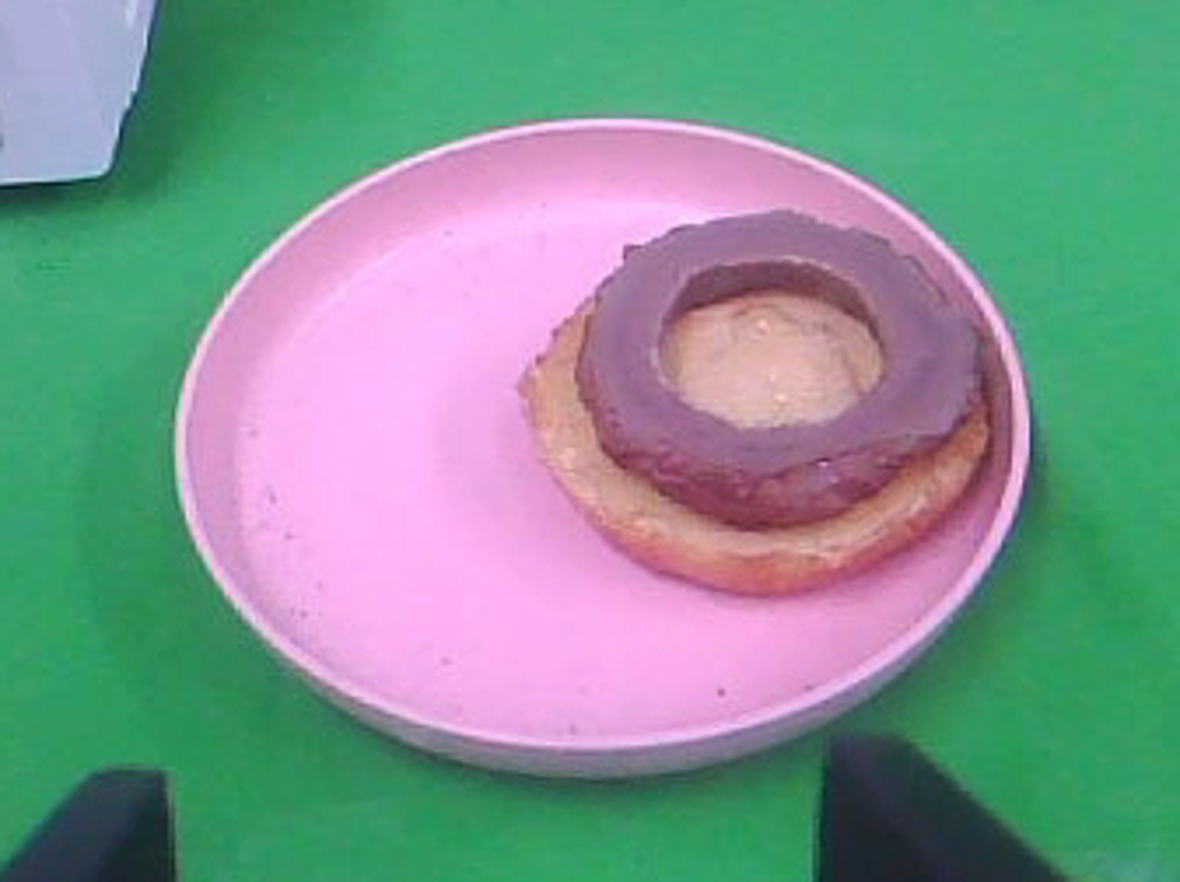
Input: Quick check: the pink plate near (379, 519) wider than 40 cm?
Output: no
